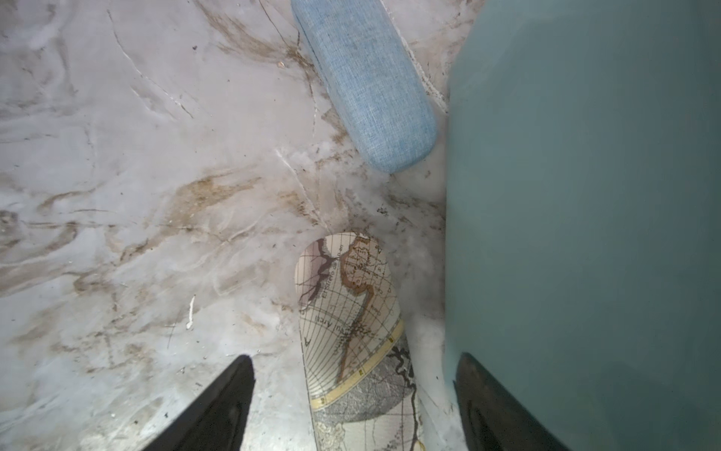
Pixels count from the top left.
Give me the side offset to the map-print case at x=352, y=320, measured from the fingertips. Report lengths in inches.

0.1 in to the left

